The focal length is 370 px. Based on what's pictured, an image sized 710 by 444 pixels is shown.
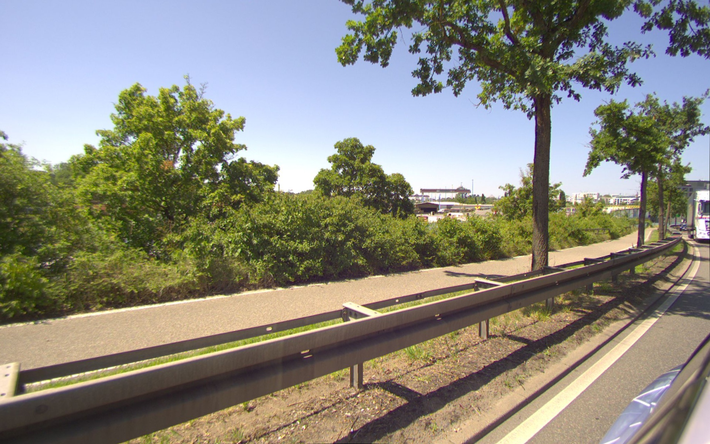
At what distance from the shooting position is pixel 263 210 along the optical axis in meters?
7.22

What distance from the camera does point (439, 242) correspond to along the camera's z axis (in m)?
9.83

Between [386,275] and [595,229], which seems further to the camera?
[595,229]

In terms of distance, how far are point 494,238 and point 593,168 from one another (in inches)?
258

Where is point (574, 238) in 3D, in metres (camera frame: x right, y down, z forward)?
(11.42, 1.02, 18.65)

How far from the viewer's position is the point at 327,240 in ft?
25.1

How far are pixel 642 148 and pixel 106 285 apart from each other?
57.8ft

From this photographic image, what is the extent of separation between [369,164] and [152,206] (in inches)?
348

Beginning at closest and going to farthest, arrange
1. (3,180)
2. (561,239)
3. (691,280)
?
(3,180), (691,280), (561,239)

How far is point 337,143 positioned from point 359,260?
10.4 meters

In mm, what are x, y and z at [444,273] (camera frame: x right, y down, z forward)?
(2137, 1226, 8331)

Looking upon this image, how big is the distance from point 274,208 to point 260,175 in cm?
288

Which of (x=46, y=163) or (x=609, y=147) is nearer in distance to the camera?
(x=46, y=163)

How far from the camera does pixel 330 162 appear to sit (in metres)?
17.3

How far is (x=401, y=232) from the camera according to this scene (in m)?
9.51

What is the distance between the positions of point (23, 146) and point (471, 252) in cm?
1027

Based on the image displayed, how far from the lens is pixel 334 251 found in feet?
24.6

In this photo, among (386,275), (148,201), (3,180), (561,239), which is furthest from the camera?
(561,239)

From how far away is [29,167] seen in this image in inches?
224

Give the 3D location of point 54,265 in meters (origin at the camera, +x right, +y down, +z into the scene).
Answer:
(-4.14, 0.64, 5.14)

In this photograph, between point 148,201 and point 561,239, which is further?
point 561,239

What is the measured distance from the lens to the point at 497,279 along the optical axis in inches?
313

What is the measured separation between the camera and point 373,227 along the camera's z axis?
8.35 metres
